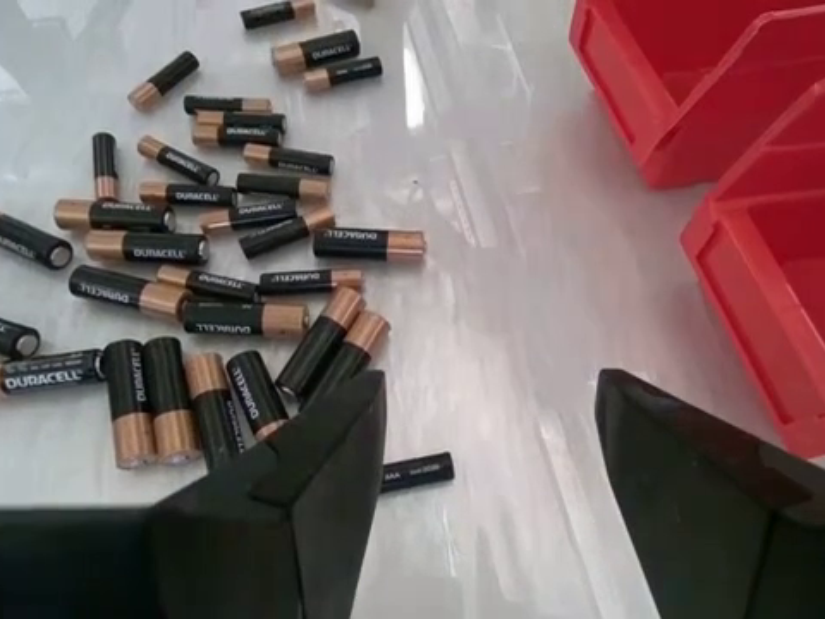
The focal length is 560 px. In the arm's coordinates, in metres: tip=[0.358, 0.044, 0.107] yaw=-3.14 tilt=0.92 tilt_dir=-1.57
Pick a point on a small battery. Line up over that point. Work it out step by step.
Small battery: pixel (14, 234)
Where the gripper would land: (469, 514)
Error right in the image ≈ -0.193 m
Error up in the image ≈ 0.108 m
Image right, in the arm's axes = (cos(yaw), sin(yaw)) = (cos(-3.14), sin(-3.14)) = (-1.000, -0.002)
Image up, in the arm's axes = (-sin(yaw), cos(yaw)) = (0.002, -1.000)
Move = error right · image right + error up · image up = -0.193 · (-1.000, -0.002) + 0.108 · (0.002, -1.000) = (0.193, -0.108) m
Goal = tip + move = (0.358, 0.044) + (0.193, -0.108) = (0.551, -0.064) m
Distance to move = √(0.193² + (-0.108)²) = 0.221 m
Already lined up (within 0.02 m)? 0.221 ≥ 0.02, so no
